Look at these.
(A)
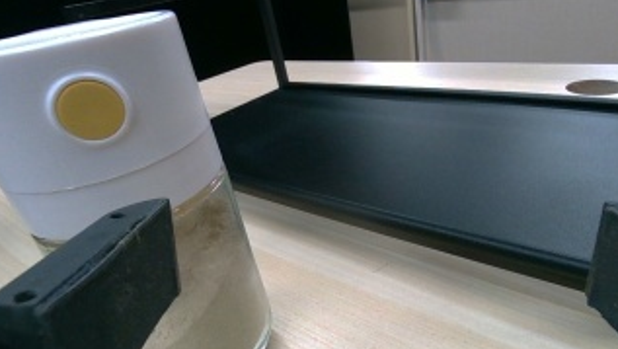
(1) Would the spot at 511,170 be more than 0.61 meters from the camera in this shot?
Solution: No.
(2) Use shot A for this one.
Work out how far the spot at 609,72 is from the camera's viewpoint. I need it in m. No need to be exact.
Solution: 0.42 meters.
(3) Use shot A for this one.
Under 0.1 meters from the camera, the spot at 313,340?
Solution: No.
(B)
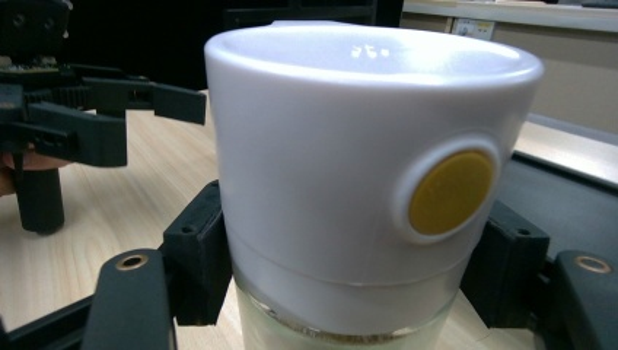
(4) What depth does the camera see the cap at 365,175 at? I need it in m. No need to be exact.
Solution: 0.05 meters.
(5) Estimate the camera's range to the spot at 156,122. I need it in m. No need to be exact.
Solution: 0.45 meters.
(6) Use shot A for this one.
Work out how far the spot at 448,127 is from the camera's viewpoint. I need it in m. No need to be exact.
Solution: 0.35 meters.
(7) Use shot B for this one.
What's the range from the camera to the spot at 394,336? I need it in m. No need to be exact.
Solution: 0.07 meters.
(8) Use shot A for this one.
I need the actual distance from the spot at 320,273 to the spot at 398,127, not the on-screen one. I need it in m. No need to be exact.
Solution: 0.18 meters.
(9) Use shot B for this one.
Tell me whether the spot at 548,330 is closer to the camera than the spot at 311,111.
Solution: No.
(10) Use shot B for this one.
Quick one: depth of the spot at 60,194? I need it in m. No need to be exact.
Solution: 0.25 meters.
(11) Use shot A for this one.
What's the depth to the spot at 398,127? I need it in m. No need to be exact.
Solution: 0.37 meters.
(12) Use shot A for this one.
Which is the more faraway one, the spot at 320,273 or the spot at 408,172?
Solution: The spot at 408,172.
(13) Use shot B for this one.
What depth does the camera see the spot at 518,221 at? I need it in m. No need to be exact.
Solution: 0.08 meters.
